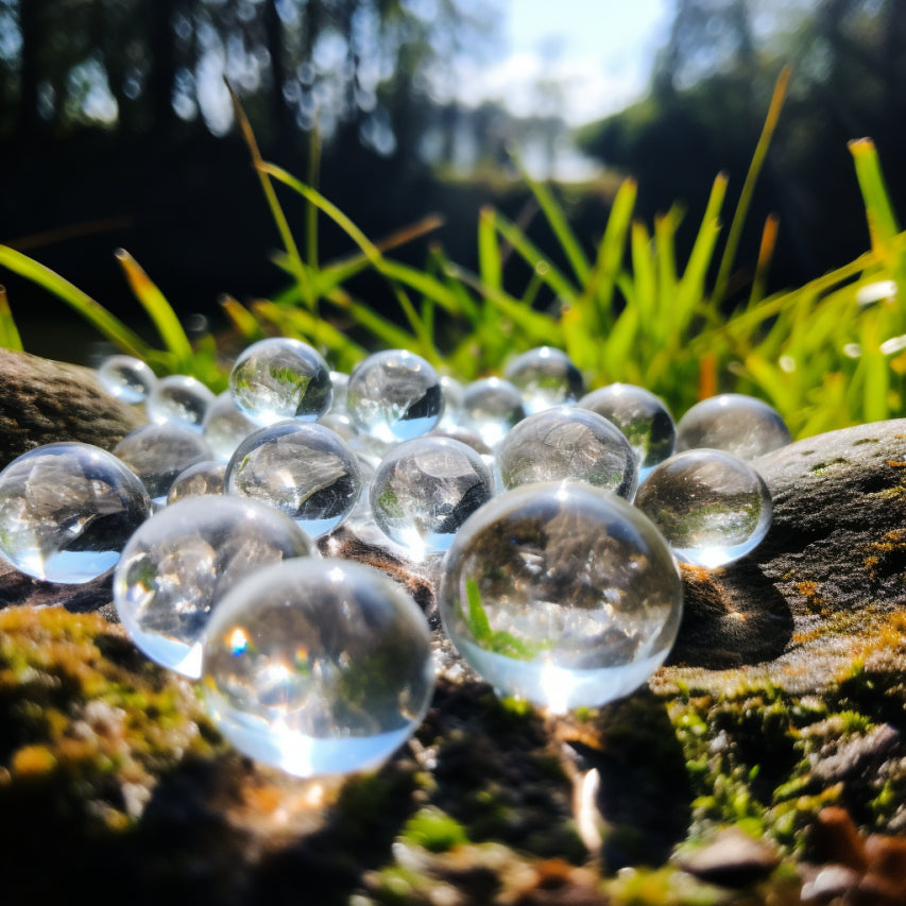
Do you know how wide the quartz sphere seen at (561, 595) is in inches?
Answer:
It's about 0.9 inches across.
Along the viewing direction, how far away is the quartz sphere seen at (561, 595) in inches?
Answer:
I'd say 3.8 inches.
